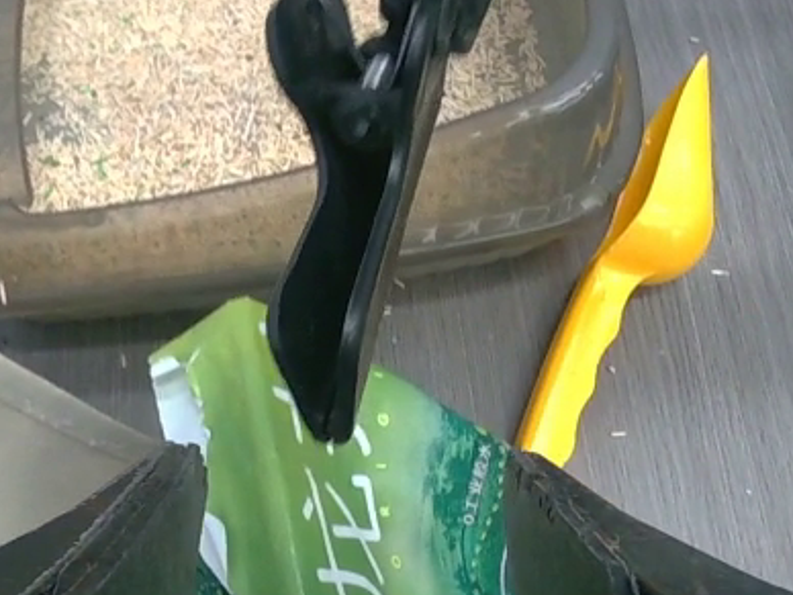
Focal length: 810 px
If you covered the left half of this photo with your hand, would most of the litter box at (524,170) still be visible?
yes
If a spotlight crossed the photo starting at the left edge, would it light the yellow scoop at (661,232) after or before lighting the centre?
after
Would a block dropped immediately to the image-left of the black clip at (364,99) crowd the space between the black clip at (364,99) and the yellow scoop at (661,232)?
no
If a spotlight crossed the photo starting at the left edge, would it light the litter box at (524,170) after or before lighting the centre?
after
